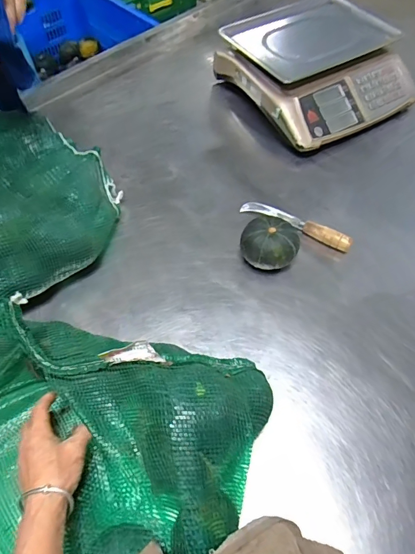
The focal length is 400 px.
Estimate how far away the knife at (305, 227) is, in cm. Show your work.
Opposite edges: (244, 204), (351, 246)
True size across the view ~ 20.4 cm
Apparent size = sqrt((351 - 244)**2 + (246 - 204)**2) = 115 px
Distance from the camera = focal length * true size / apparent size = 400 * 20.4 / 115 = 71.0 cm
